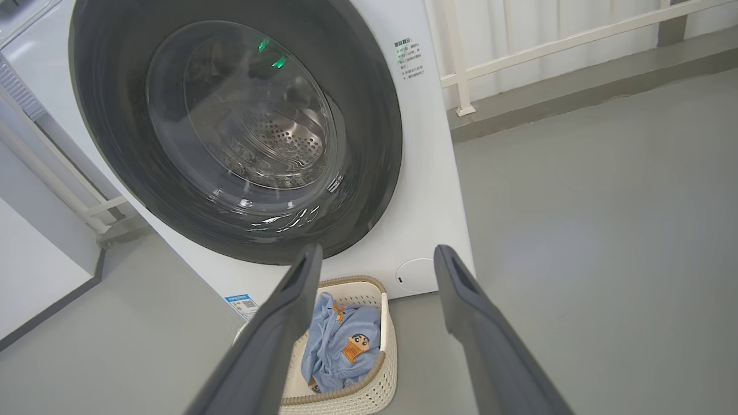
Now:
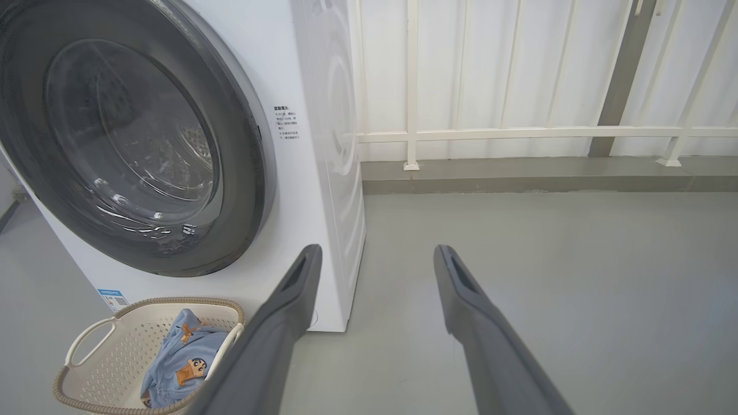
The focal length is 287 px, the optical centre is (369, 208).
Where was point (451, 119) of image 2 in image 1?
[499, 45]
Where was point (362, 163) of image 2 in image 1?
hidden
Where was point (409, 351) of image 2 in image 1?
[555, 283]
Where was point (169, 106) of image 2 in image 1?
[267, 85]
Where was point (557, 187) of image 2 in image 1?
[636, 87]
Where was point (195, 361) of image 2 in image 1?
[355, 337]
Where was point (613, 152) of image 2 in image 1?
[688, 34]
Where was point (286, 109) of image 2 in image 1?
[408, 42]
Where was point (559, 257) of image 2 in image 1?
[673, 156]
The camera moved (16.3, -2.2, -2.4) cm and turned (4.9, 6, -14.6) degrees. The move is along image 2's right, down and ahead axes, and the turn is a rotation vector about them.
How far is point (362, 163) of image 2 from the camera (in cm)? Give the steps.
Match in image 1: hidden, so can't triangulate
Depth ≈ 128.3 cm
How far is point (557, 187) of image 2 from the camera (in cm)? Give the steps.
Match in image 1: (636, 87)
Lens distortion: too large to triangulate
Depth ≈ 111.6 cm
